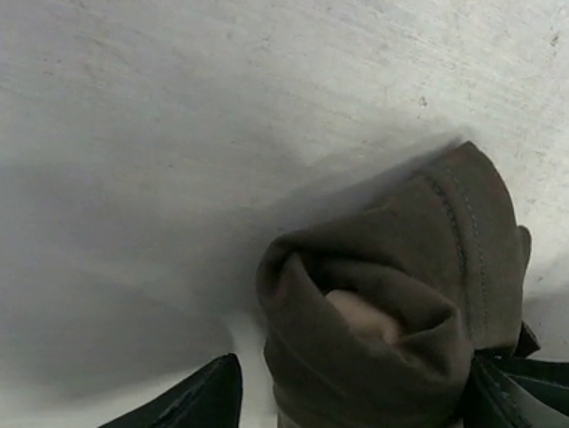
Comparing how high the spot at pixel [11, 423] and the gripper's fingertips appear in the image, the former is lower.
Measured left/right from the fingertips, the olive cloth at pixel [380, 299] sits 0.7 centimeters to the right.
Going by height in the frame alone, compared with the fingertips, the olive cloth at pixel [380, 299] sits higher.
